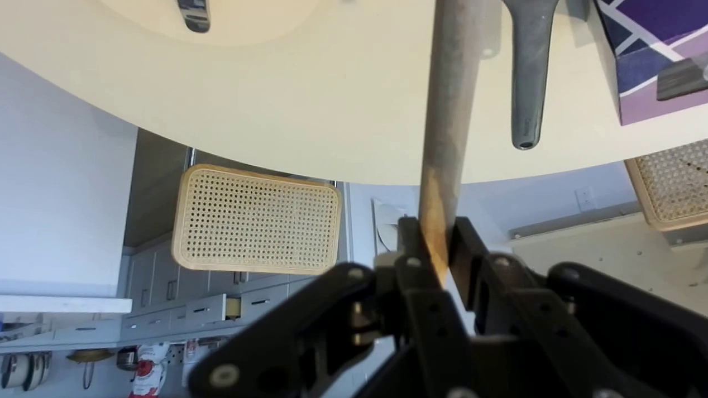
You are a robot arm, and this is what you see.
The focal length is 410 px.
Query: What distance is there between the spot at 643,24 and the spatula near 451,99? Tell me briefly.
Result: They're about 0.237m apart.
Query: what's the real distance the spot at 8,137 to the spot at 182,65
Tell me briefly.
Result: Around 0.951m.
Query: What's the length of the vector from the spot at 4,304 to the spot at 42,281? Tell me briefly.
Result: They're about 0.088m apart.
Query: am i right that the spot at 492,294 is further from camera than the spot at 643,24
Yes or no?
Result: no
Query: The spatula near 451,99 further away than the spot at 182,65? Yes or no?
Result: no
